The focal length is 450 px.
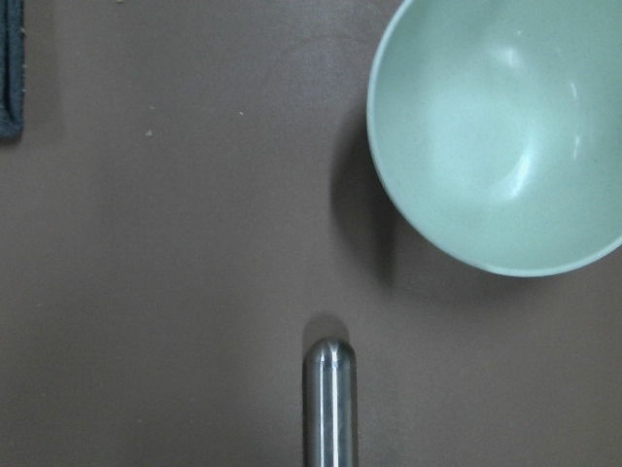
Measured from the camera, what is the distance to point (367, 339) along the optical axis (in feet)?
0.774

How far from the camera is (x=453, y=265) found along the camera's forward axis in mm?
239

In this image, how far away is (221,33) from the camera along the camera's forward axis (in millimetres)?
227

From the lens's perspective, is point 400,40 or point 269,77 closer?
point 400,40

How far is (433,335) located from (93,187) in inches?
7.50

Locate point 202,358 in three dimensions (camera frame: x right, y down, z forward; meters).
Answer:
(-0.056, 0.065, 0.230)

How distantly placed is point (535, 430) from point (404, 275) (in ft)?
0.369

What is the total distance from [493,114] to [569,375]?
0.147m

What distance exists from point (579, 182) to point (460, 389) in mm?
121

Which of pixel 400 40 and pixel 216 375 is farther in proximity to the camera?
pixel 216 375

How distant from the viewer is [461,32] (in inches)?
8.31

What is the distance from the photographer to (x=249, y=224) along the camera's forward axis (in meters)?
0.230

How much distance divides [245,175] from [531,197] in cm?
14.4

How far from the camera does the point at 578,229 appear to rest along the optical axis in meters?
0.200

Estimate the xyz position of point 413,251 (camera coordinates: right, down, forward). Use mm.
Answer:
(53, 10, 237)

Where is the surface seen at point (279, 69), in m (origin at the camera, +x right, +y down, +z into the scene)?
(-0.017, -0.083, 0.229)

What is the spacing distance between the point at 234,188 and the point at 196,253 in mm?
38

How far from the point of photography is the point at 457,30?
0.686 feet

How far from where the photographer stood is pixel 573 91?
217mm

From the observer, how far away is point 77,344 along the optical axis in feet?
0.738
